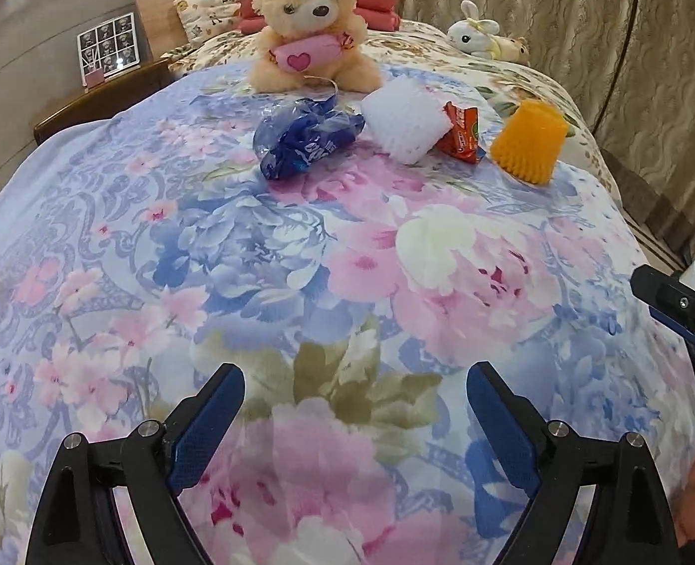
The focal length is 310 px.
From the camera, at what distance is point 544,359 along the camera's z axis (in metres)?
0.139

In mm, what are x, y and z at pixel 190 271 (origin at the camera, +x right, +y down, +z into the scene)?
(-92, -7, 163)

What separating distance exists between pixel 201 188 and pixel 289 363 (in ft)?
0.531

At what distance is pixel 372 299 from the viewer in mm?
159

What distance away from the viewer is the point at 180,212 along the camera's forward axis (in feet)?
0.641

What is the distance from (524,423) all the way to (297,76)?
1.404ft

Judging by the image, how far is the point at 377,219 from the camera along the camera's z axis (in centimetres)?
19.9

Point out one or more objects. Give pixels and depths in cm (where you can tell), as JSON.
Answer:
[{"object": "floral bedspread", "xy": [368, 264], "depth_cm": 17.4}, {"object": "teddy bear", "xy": [310, 24], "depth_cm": 27.1}, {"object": "orange foam net", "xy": [530, 141]}, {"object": "white foam net", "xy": [405, 121]}, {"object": "crumpled blue wrapper", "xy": [305, 139], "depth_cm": 19.7}, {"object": "red snack packet", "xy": [462, 134], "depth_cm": 24.2}]

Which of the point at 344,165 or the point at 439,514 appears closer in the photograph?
the point at 439,514

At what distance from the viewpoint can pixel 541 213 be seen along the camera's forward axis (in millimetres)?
224

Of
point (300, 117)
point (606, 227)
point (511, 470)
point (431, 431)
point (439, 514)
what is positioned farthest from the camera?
point (606, 227)

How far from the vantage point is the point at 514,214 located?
21.7 cm

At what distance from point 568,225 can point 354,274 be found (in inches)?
7.97

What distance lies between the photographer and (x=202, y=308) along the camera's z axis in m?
0.147

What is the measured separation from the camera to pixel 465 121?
0.796 feet

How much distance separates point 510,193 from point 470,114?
0.276 feet

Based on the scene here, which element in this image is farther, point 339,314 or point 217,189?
point 217,189

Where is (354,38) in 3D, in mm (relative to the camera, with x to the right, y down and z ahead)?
(7, -311, 301)
